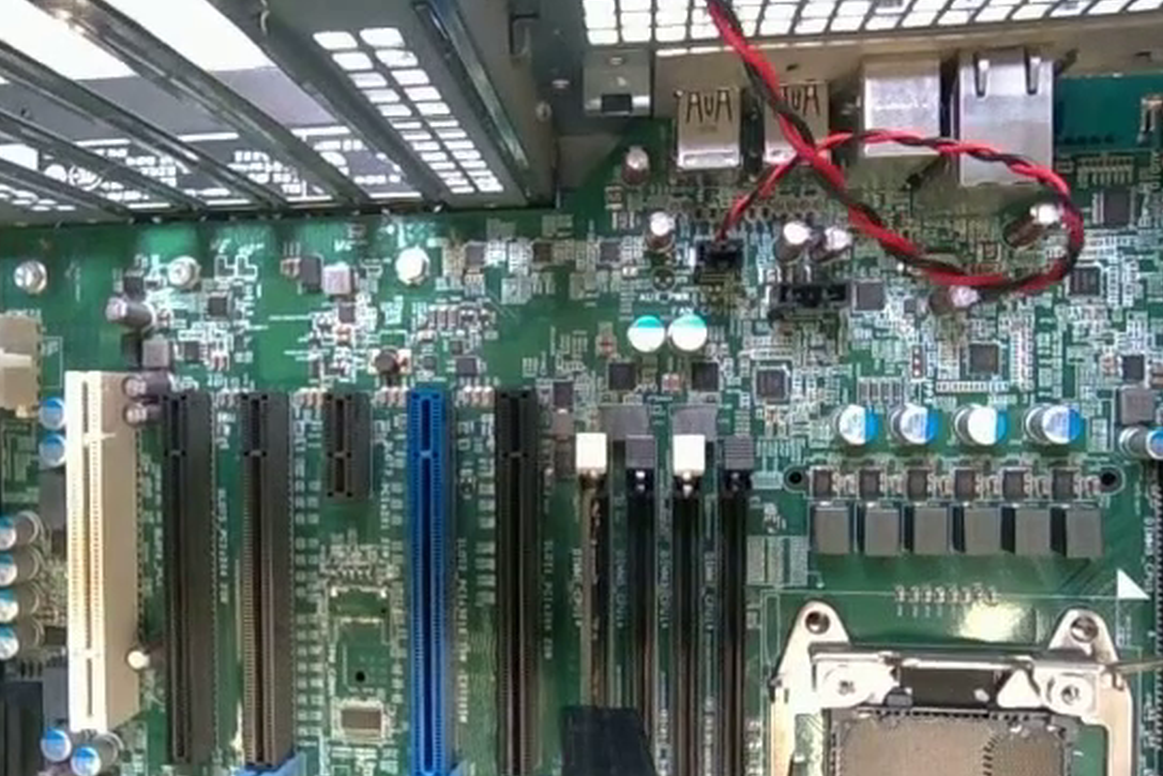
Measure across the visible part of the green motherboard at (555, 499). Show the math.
Physical size: about 23.7 cm
Endpoints: (136, 500), (1158, 498)
Size in the image = sqrt((1158 - 136)^2 + (500 - 498)^2) = 1022 px
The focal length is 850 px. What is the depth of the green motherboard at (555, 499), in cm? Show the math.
Distance = focal length * physical size / size in the image = 850 * 23.7 / 1022 = 19.7 cm
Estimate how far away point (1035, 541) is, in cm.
17.8
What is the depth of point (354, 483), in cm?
19.5
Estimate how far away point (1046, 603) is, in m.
0.184
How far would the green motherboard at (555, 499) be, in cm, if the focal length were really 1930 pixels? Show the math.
Distance = focal length * physical size / size in the image = 1930 * 23.7 / 1022 = 44.8 cm
